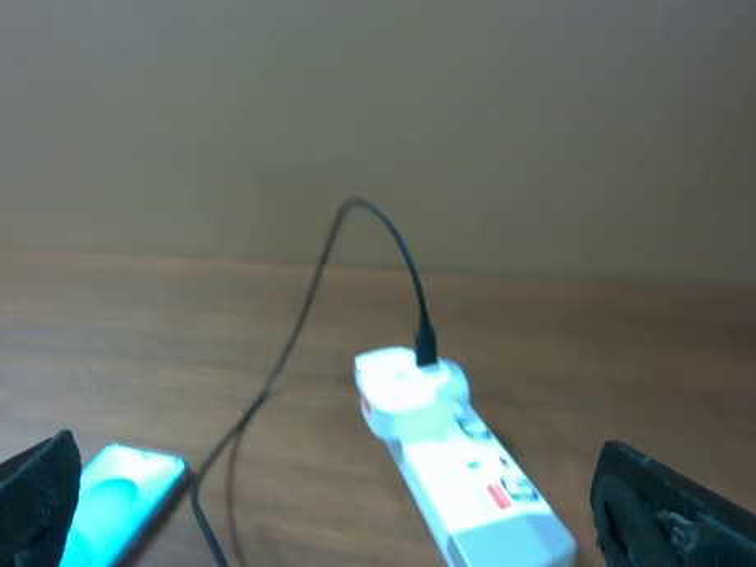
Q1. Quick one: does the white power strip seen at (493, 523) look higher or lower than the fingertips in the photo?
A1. lower

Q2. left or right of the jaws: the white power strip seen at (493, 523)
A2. right

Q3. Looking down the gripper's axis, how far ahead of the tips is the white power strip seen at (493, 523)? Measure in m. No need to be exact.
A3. 0.13 m

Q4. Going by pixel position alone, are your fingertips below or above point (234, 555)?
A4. above

